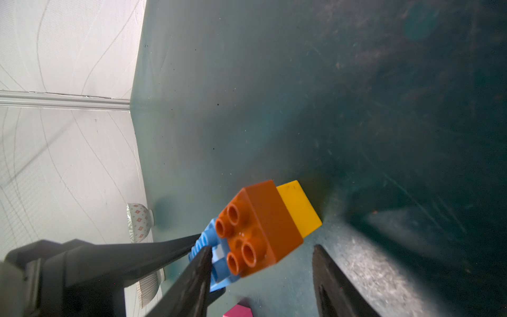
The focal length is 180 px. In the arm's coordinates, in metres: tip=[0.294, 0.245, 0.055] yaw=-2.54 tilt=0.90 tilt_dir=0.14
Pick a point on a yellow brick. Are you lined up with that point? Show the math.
Yellow brick: pixel (299, 208)
Where the gripper would land if it went straight down: (257, 257)
Offset right in the picture ≈ 0.001 m
Offset up in the picture ≈ 0.017 m
Picture right, in the arm's axes = (cos(yaw), sin(yaw)) = (cos(-2.54), sin(-2.54)) = (-0.824, -0.566)
Picture up, in the arm's axes = (-sin(yaw), cos(yaw)) = (0.566, -0.824)
Move = offset right × picture right + offset up × picture up = 0.001 × (-0.824, -0.566) + 0.017 × (0.566, -0.824) = (0.009, -0.015) m
Goal = tip + move = (0.294, 0.245) + (0.009, -0.015) = (0.303, 0.230) m
Length of the move = √(0.009² + (-0.015)²) = 0.017 m
Lined up (within 0.02 m)? 0.017 < 0.02, so yes
